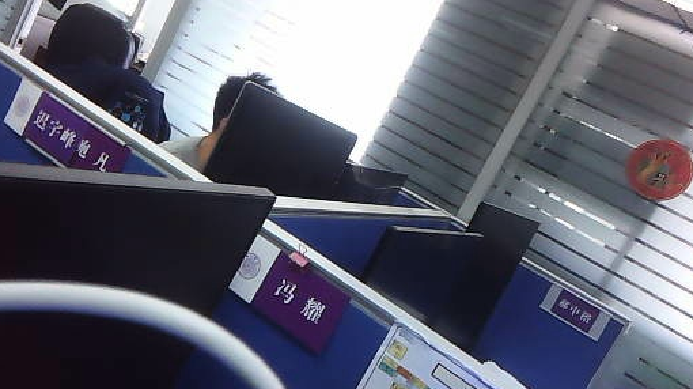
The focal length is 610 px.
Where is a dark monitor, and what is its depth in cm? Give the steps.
Pixel: (277, 146)
Endpoints: (225, 127), (336, 179)
Size in pixels = √((336 − 225)² + (179 − 127)²) = 123 px
Real size ≈ 27.5 cm
Depth = focal length × real size / size in pixels = 610 × 27.5 / 123 = 136.4 cm
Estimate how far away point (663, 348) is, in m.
1.704
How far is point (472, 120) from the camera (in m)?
1.953
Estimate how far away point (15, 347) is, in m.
0.403
